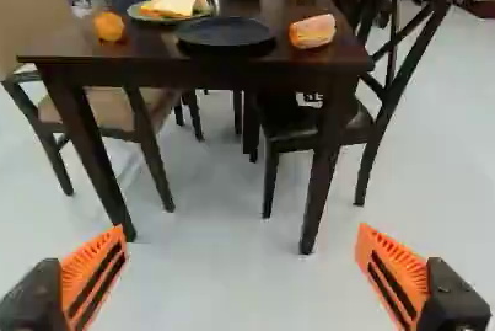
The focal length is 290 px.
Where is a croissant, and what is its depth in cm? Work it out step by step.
Position in the image: (313, 30)
Edge pixels: (288, 38), (335, 27)
Apparent size = √((335 − 288)² + (38 − 27)²) = 48 px
Real size ≈ 10.7 cm
Depth = focal length × real size / apparent size = 290 × 10.7 / 48 = 64.6 cm
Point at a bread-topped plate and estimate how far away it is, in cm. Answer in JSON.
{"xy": [157, 17], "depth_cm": 84.1}
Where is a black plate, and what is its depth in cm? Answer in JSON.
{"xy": [224, 32], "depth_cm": 75.0}
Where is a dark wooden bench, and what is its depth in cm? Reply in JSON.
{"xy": [130, 49], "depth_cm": 66.3}
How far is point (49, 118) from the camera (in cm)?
102.9
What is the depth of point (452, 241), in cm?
114.1
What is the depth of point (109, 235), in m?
0.163
